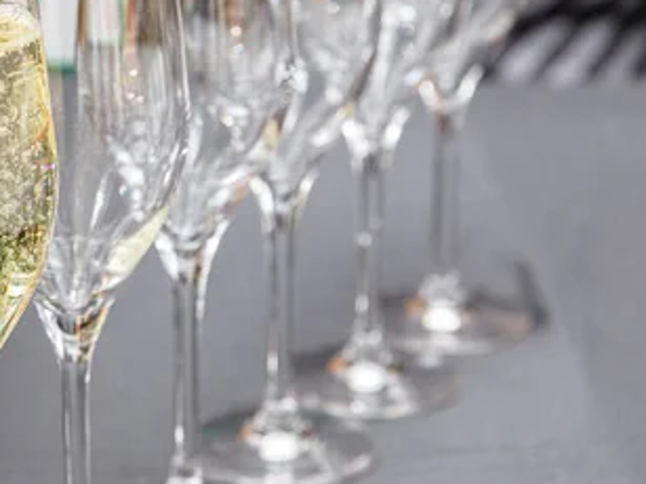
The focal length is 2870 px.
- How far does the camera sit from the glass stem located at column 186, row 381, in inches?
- Depth: 33.4 inches.
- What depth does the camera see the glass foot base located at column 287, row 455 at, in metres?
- 0.889 metres, roughly.
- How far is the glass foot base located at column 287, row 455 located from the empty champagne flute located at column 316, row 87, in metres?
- 0.115 metres
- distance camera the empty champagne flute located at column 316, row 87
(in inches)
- It's roughly 34.7 inches from the lens.
